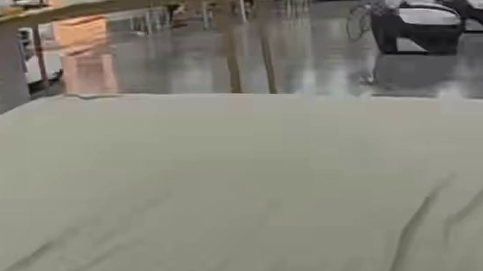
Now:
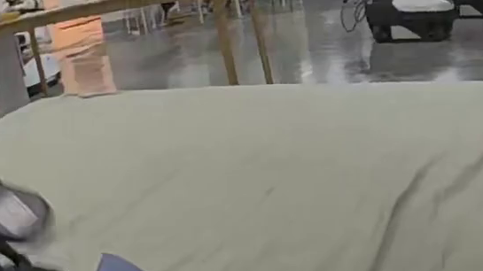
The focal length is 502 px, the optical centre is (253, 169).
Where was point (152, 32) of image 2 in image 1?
[157, 33]
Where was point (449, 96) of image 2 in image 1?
[460, 115]
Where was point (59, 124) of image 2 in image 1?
[56, 126]
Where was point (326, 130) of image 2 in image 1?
[334, 145]
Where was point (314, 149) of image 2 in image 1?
[321, 164]
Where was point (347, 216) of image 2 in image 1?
[356, 238]
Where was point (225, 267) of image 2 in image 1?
out of view
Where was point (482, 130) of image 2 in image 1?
out of view
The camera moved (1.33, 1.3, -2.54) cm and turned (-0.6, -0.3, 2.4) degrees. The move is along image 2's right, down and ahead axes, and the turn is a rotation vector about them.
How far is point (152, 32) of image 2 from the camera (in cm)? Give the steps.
In image 1: (157, 33)
Lens distortion: too large to triangulate
Estimated depth ≈ 682.6 cm
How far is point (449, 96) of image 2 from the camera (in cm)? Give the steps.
In image 1: (460, 115)
Lens distortion: too large to triangulate
Estimated depth ≈ 105.8 cm
